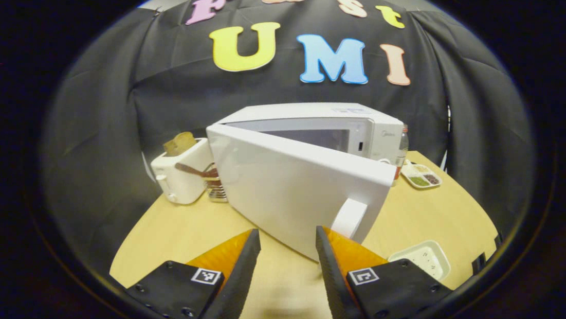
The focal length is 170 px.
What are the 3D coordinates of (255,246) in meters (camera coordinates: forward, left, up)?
(0.119, 0.024, -0.083)

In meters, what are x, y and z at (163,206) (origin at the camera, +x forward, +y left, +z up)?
(0.445, 0.423, -0.183)

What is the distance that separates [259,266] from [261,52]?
0.91 meters

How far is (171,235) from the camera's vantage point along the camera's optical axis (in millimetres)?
331

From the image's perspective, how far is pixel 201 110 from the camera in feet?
2.33

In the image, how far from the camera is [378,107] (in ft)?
2.51

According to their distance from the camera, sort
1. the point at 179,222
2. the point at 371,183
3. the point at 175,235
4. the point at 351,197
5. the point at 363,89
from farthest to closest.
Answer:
the point at 363,89, the point at 179,222, the point at 175,235, the point at 351,197, the point at 371,183

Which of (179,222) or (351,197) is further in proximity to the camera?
(179,222)

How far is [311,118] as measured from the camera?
31.9 centimetres

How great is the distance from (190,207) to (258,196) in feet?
1.05

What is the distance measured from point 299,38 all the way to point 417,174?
35.18 inches

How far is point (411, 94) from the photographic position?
0.70m

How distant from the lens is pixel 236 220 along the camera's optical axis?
0.41 m

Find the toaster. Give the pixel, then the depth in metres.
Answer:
(177, 178), 0.415 metres

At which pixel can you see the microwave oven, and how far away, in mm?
[318,126], 320 mm

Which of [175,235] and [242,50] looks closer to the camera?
[175,235]

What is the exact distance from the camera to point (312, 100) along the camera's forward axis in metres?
0.77

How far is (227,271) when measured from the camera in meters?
0.07

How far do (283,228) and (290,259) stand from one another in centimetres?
9.4
